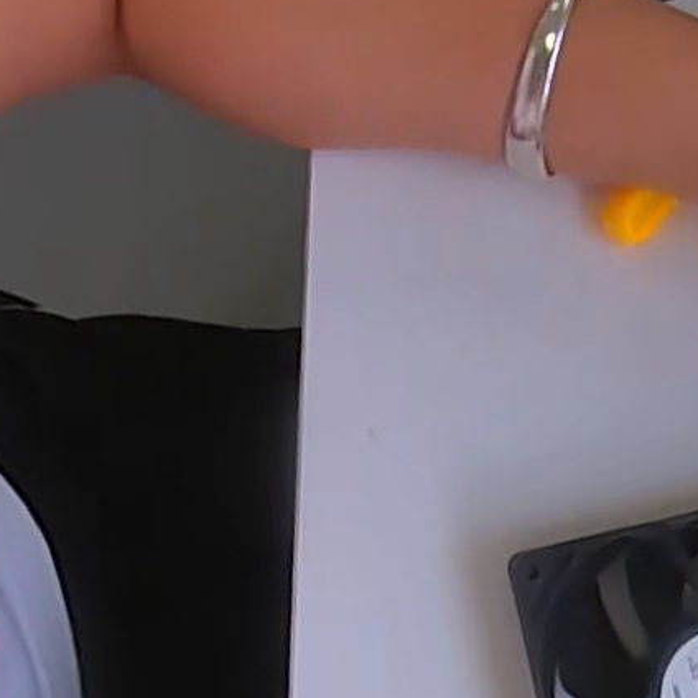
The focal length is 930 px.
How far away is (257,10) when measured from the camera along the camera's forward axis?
25.3 centimetres

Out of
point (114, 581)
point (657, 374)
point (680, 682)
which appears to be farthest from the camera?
point (114, 581)

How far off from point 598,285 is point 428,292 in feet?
0.172

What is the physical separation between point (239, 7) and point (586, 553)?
175 mm

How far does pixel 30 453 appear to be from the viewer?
20.10 inches

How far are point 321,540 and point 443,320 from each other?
2.89 inches

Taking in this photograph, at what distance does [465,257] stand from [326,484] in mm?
80

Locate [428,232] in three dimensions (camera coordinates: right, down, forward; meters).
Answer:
(0.026, -0.037, 0.292)

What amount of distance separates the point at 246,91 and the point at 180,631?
323mm

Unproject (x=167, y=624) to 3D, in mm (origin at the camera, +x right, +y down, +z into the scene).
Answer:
(-89, 138, 512)

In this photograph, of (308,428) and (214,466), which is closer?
(308,428)

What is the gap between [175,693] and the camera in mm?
506

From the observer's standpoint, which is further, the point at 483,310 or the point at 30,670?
the point at 30,670

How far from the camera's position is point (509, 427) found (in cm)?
28.0

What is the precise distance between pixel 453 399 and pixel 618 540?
0.064m

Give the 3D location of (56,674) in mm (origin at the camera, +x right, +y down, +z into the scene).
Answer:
(-115, 129, 416)

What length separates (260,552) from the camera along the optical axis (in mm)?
521

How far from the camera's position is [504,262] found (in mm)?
286

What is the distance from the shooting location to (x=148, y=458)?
0.520 meters

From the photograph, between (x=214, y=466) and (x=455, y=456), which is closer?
(x=455, y=456)

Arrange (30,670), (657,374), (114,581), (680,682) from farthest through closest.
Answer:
(114,581) → (30,670) → (657,374) → (680,682)

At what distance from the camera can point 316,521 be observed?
283 mm

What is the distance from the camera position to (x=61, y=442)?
0.514m
